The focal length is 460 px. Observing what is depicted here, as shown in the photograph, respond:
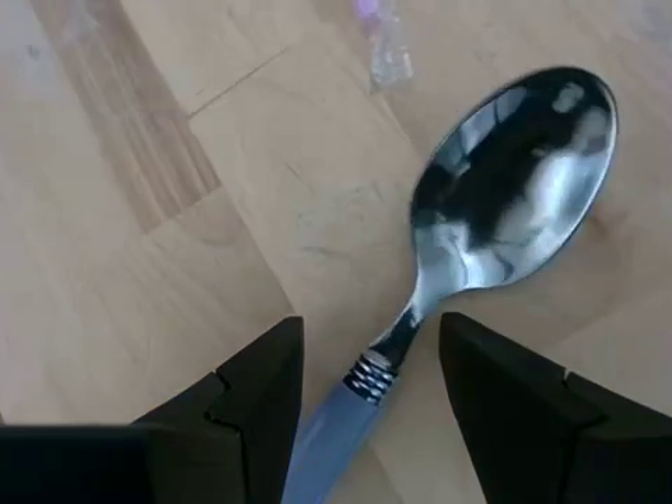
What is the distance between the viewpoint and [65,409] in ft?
0.41

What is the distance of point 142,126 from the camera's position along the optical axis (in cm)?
11.7

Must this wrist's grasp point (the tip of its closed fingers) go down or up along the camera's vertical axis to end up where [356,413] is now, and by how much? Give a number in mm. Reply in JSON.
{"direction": "down", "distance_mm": 18}

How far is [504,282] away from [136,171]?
0.310ft

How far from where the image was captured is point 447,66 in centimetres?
10.4

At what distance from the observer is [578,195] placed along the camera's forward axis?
8.9cm

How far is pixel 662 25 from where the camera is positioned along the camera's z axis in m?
0.10

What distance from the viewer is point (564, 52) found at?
0.328 ft

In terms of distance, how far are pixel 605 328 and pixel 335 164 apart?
72 mm

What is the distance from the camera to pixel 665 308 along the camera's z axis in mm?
99

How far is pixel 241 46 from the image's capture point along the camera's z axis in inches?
4.39

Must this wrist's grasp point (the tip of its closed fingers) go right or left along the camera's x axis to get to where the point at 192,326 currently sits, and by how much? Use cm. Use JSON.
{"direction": "left", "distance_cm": 4.5}

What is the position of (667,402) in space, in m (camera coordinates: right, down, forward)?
(0.073, 0.033, 0.100)

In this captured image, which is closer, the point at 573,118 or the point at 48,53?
the point at 573,118

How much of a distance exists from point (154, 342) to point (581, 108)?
0.368ft

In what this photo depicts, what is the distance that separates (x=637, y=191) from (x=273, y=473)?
3.71 inches

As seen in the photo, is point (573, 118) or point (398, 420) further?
point (398, 420)

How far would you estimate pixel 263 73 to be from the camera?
0.364 feet

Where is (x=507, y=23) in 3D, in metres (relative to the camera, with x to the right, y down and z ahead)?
(0.038, -0.051, 0.102)

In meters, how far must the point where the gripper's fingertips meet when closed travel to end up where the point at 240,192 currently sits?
0.05

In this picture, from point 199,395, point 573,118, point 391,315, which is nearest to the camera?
point 199,395

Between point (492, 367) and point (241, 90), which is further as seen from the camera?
point (241, 90)

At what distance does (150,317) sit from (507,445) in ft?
0.30

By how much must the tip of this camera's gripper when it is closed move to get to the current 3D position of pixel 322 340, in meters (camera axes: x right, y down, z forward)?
(-0.011, 0.003, 0.002)

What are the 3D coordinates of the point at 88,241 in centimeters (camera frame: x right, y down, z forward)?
(-6.7, -0.3, 12.0)

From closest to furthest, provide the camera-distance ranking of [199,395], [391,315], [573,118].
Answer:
[199,395] → [573,118] → [391,315]

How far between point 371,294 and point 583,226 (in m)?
0.05
